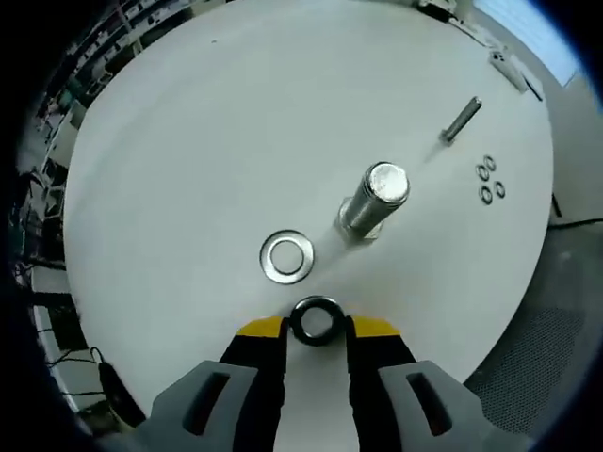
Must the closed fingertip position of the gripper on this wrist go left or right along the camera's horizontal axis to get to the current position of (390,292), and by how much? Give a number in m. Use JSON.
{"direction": "right", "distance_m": 0.055}

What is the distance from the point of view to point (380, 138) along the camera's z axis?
150 mm

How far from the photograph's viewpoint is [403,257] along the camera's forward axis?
131 mm

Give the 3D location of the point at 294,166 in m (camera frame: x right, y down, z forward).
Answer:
(-0.016, -0.048, 0.145)

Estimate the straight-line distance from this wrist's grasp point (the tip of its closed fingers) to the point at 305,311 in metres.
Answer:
0.006

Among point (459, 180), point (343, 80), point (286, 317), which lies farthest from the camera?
point (343, 80)

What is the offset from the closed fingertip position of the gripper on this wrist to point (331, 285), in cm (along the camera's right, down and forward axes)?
(1.3, -1.3, 0.5)

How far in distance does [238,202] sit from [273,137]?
2.42 inches

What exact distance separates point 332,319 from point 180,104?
0.28 meters

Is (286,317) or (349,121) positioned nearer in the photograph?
(286,317)

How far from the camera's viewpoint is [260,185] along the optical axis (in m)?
0.14

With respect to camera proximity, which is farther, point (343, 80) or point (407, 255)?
point (343, 80)

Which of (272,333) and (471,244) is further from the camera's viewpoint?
(471,244)

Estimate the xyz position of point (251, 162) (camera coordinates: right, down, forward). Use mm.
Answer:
(-51, -54, 147)

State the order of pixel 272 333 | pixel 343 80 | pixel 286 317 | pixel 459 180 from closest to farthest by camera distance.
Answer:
pixel 272 333
pixel 286 317
pixel 459 180
pixel 343 80

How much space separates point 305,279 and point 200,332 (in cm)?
9.7

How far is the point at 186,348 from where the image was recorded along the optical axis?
12.0 cm

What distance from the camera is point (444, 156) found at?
0.15 metres

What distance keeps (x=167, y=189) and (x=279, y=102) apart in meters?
0.13

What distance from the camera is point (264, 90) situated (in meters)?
0.16

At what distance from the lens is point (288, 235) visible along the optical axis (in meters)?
0.14

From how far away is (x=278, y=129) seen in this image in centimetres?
15.3

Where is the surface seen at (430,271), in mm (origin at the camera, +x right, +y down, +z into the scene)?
(85, 31, 129)

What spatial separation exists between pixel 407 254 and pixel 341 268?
49 millimetres

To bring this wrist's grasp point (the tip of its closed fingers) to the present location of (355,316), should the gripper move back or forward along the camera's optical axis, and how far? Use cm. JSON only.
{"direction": "back", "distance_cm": 2.1}

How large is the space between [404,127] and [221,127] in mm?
170

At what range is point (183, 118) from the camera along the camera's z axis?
163mm
